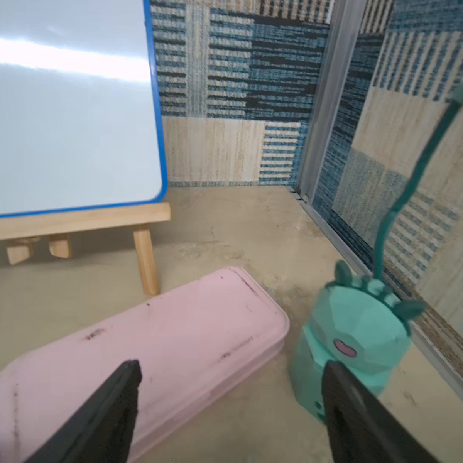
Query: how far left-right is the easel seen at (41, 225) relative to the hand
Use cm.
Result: It's 15.3 cm left.
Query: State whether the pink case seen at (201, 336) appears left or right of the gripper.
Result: For the pink case seen at (201, 336), it's left.
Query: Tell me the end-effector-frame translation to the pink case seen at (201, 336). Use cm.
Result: You'd move 2.5 cm left, 7.1 cm down and 8.3 cm forward.
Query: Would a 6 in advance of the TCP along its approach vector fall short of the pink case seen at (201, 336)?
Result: No.
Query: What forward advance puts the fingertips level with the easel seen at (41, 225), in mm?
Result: 122 mm or so.
